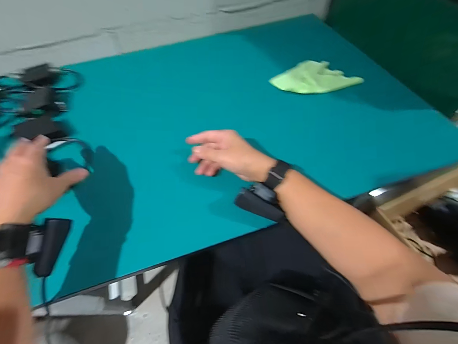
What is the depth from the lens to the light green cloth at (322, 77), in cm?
51.9
